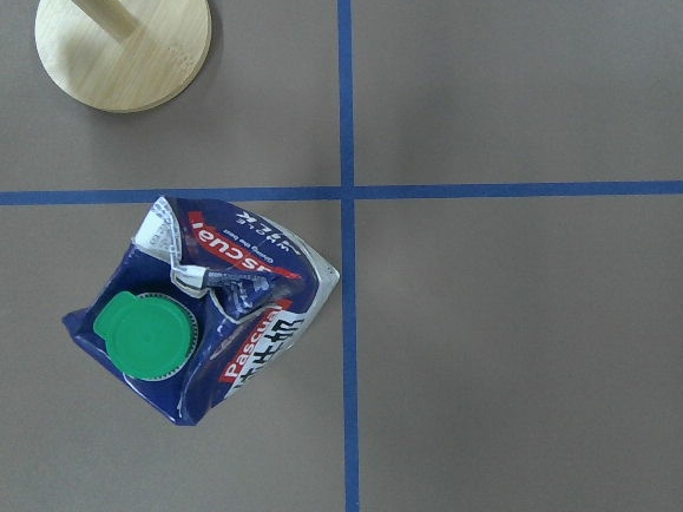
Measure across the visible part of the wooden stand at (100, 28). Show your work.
True span: about 12.9 cm
Opposite edges: (35, 28), (210, 28)
Apparent span = 210 - 35 = 175 px
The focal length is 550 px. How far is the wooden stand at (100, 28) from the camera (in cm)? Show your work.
Distance from the camera = focal length * true span / apparent span = 550 * 12.9 / 175 = 40.5 cm
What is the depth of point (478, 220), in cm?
41.1
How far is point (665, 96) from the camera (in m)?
0.42
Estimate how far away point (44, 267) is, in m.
0.41
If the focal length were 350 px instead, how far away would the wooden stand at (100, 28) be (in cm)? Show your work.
Distance from the camera = focal length * true span / apparent span = 350 * 12.9 / 175 = 25.8 cm
